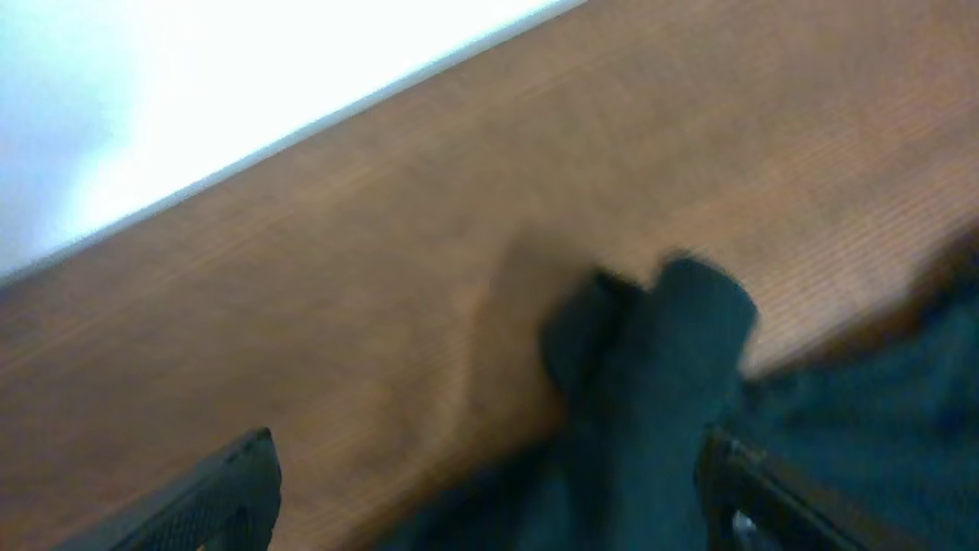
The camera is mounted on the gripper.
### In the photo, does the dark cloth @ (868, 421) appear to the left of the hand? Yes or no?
no

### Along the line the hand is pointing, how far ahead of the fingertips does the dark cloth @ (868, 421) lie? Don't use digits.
four centimetres

